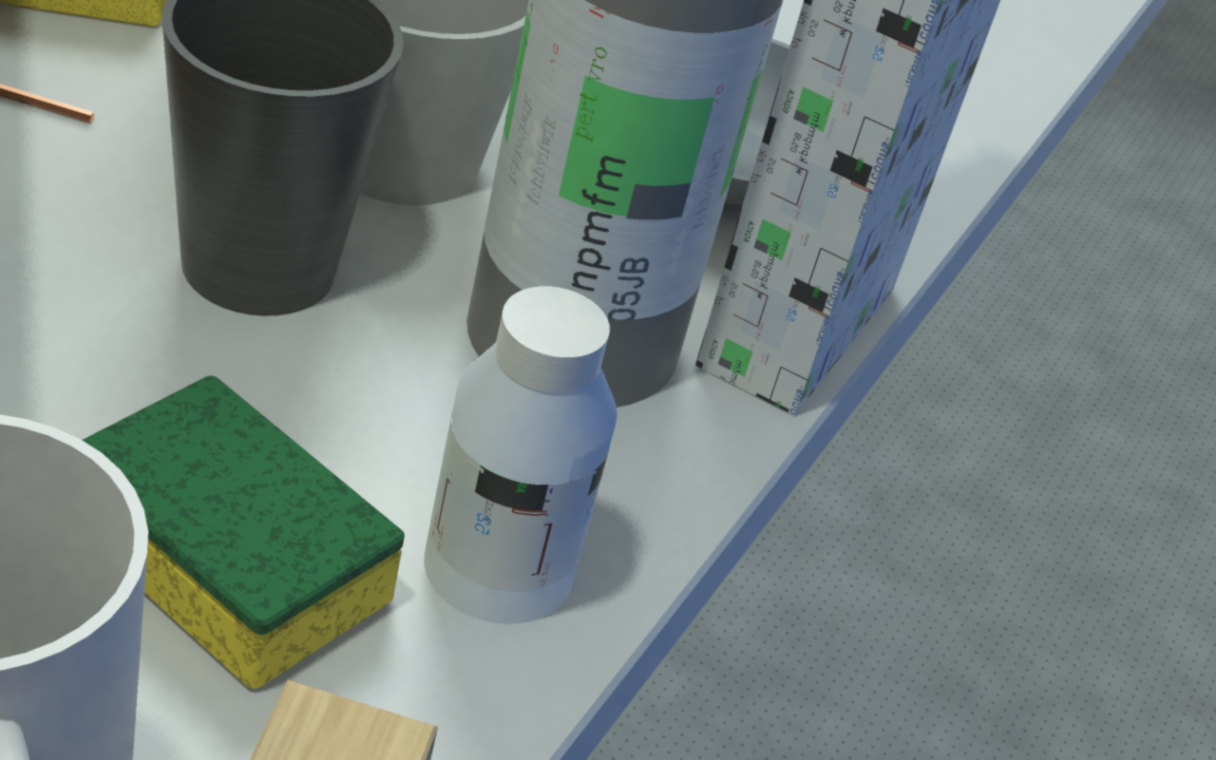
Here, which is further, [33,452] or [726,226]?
[726,226]

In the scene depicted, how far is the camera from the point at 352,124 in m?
0.638

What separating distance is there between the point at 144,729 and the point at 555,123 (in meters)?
0.216

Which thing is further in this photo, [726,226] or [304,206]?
[726,226]

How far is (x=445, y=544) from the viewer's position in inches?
23.47

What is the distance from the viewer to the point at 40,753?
17.62 inches

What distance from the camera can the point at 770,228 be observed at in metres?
0.665

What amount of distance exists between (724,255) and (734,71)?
0.541ft

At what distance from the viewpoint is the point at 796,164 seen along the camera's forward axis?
2.124 ft

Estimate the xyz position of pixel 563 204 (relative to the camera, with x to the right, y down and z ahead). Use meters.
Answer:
(-0.014, -0.055, 0.633)

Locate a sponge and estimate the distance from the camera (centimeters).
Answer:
(249, 531), 57.2 centimeters

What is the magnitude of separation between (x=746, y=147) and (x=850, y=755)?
888 mm

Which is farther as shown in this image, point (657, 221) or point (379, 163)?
point (379, 163)

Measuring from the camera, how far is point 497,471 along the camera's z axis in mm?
566

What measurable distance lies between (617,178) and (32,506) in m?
0.214

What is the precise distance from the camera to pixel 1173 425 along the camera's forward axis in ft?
6.561

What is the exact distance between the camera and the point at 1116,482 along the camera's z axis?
1917 millimetres

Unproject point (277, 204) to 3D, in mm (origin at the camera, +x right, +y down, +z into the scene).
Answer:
(-106, -56, 649)
